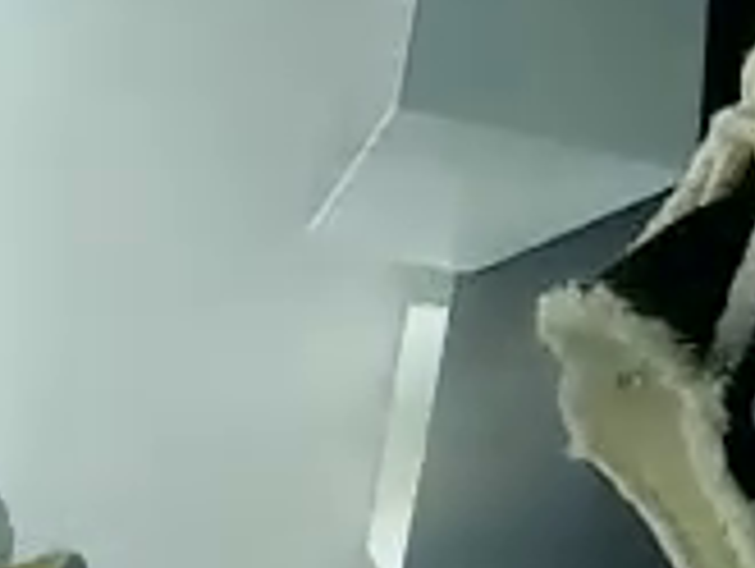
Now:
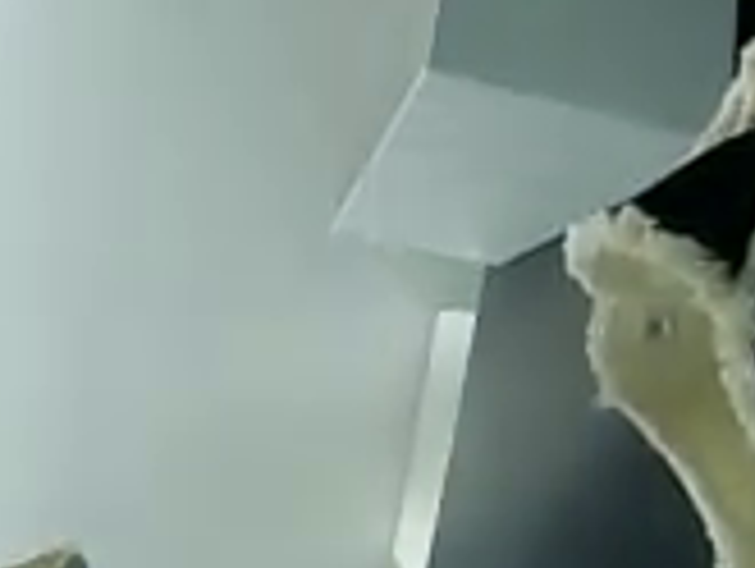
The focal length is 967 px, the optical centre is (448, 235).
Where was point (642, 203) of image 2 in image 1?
[613, 281]
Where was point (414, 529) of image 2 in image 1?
[388, 525]
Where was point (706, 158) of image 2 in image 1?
[676, 229]
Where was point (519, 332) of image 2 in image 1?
[492, 340]
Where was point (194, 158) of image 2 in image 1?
[165, 156]
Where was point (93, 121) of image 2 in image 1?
[64, 121]
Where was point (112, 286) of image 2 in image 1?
[85, 286]
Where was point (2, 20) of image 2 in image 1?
out of view
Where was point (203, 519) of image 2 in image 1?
[180, 517]
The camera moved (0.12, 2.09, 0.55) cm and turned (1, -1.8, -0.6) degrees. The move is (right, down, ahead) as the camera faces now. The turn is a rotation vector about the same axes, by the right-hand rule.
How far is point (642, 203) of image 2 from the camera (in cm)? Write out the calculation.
Same point in image 1: (613, 281)
Lens distortion: small
With the camera's turn undone = (613, 281) rotated by (-1, 1.8, 0.6) degrees = (644, 300)
Disparity in y = 300 - 203 = 97 px
Pixels from centre = 300 - 235 = 65 px
Depth = (focal length * move down - pixels from centre * move ahead) / disparity = (967 * 2.09 - 65 * 0.55) / 97 = (2021.03 - 35.75) / 97 = 1985.28 / 97 = 20.5 cm
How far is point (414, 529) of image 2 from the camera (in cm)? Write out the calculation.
Same point in image 1: (388, 525)
Lens distortion: too large to triangulate
Depth by eye ~ 154.2 cm
